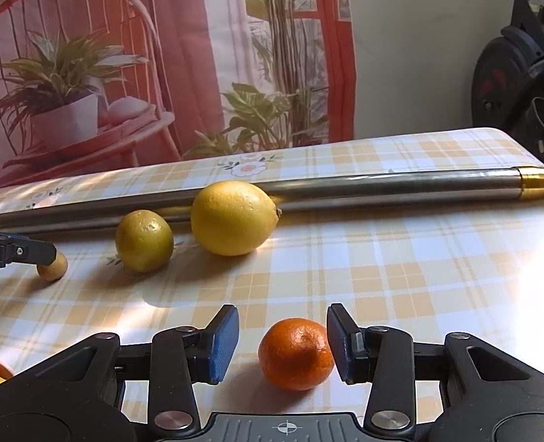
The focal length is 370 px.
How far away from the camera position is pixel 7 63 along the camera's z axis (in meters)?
0.503

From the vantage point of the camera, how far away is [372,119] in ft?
4.213

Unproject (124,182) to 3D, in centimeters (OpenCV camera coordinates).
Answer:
(-17.9, -4.7, 42.1)

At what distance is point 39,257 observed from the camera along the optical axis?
0.246 meters

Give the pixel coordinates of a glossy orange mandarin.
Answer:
(296, 353)

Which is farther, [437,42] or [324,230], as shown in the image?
[437,42]

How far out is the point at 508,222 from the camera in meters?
0.259

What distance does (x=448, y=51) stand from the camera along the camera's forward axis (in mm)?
1130

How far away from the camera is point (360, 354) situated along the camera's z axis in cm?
9.5

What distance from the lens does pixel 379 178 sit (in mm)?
290

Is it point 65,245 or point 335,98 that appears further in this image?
point 335,98

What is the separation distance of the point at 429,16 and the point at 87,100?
112.9 cm

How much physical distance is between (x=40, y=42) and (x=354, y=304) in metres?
0.680

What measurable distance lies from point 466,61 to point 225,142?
968 millimetres

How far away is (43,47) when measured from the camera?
1.737 ft

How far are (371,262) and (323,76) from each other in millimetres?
732

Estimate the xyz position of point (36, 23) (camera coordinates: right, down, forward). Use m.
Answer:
(-0.432, -0.359, 0.498)

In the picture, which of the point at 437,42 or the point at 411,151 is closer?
the point at 411,151
